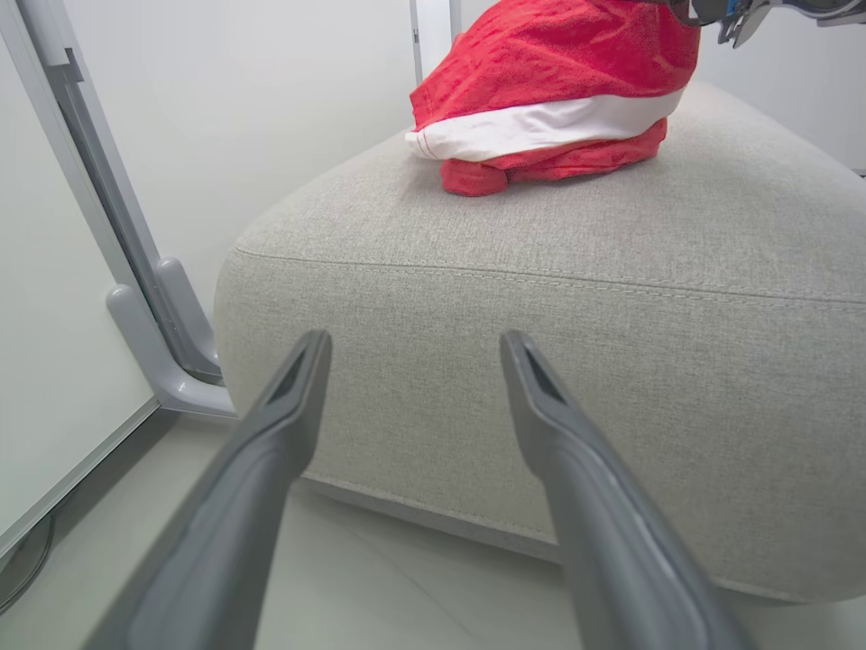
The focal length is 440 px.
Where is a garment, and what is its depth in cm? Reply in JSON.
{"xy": [551, 91], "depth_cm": 30.2}
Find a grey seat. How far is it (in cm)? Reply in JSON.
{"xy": [756, 319], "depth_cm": 23.3}
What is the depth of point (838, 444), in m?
0.227
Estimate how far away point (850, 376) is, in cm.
21.9
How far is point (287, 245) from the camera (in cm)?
35.2
